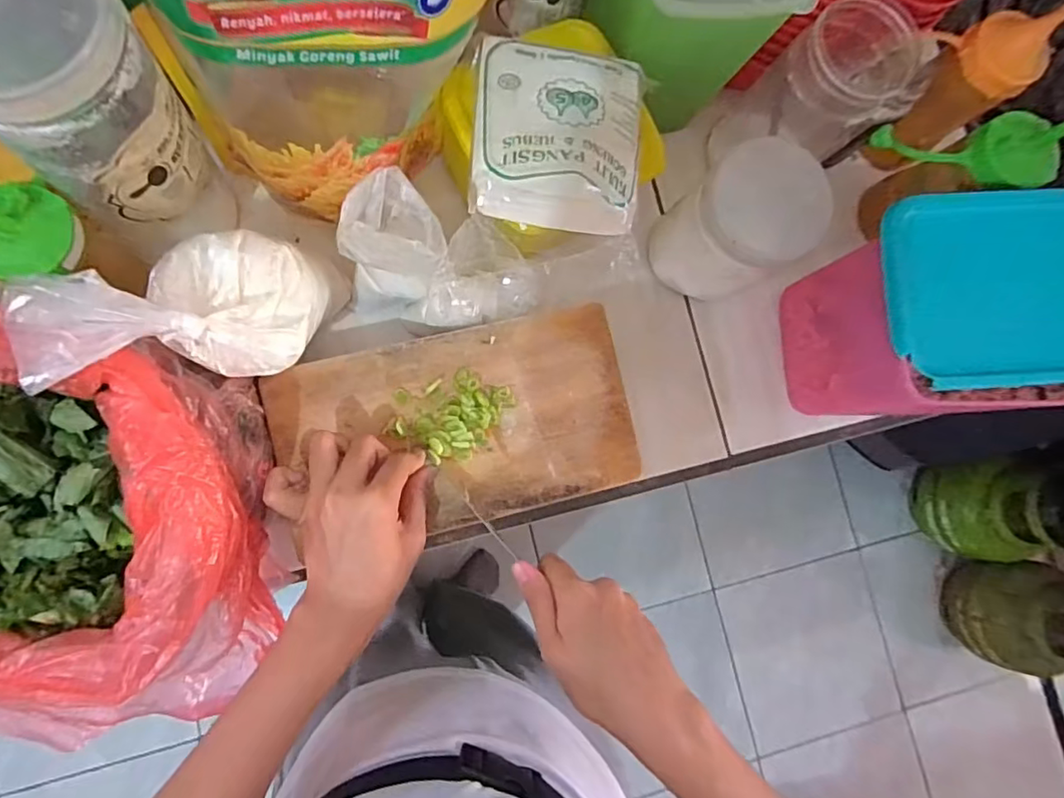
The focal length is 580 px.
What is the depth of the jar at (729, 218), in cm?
44.0
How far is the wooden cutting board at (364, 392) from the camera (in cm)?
40.3
